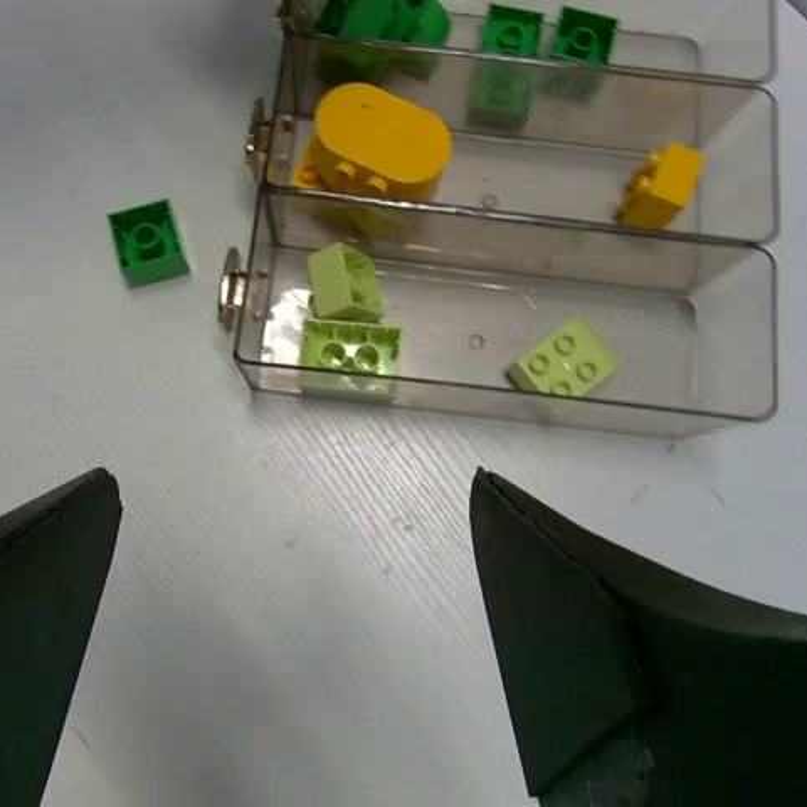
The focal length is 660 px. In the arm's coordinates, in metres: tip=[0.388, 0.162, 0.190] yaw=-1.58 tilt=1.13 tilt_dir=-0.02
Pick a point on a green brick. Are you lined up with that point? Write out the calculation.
Green brick: at (574, 360)
Where the gripper would land if it went straight down: (303, 534)
Gap right in the image ~ 0.128 m
Gap up in the image ~ 0.080 m
Image right, in the arm's axes = (cos(yaw), sin(yaw)) = (cos(-1.58), sin(-1.58)) = (-0.009, -1.000)
Image up, in the arm's axes = (-sin(yaw), cos(yaw)) = (1.000, -0.009)
Move = gap right * image right + gap up * image up = 0.128 * (-0.009, -1.000) + 0.080 * (1.000, -0.009) = (0.079, -0.129) m
New position = tip + move = (0.388, 0.162) + (0.079, -0.129) = (0.467, 0.033) m
Distance to move = sqrt(0.079**2 + (-0.129)**2) = 0.151 m
Lined up (within 0.02 m)? 0.151 >= 0.02, so no
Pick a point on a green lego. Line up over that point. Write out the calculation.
Green lego: at (143, 231)
Where the gripper would land if it went straight down: (303, 534)
Gap right in the image ~ -0.082 m
Gap up in the image ~ 0.147 m
Image right, in the arm's axes = (cos(yaw), sin(yaw)) = (cos(-1.58), sin(-1.58)) = (-0.009, -1.000)
Image up, in the arm's axes = (-sin(yaw), cos(yaw)) = (1.000, -0.009)
Move = gap right * image right + gap up * image up = -0.082 * (-0.009, -1.000) + 0.147 * (1.000, -0.009) = (0.148, 0.081) m
New position = tip + move = (0.388, 0.162) + (0.148, 0.081) = (0.536, 0.243) m
Distance to move = sqrt(0.148**2 + 0.081**2) = 0.169 m
Lined up before moving (within 0.02 m)? 0.169 >= 0.02, so no
